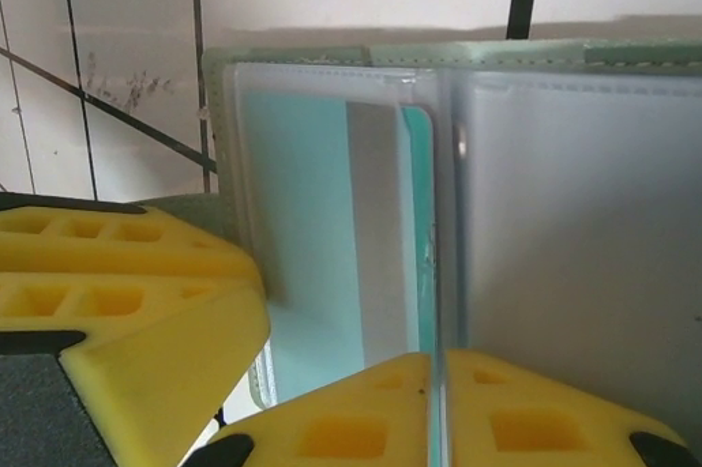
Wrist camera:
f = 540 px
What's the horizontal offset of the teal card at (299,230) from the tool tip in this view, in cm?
Left: 3.1 centimeters

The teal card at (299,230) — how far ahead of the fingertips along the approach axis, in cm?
3.5 centimeters

